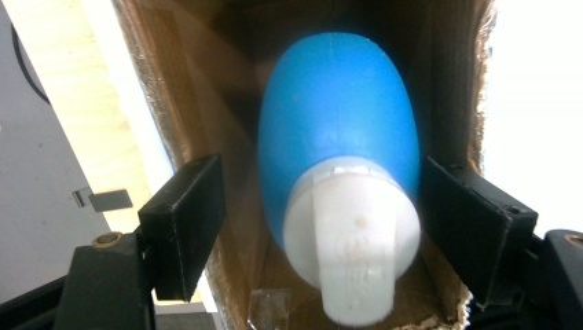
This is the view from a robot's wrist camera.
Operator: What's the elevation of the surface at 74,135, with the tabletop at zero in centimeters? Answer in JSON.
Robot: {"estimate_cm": 0.0}
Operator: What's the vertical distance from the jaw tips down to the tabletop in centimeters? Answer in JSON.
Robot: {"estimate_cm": 15.6}
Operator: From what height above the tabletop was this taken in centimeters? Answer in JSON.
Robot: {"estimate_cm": 25.9}
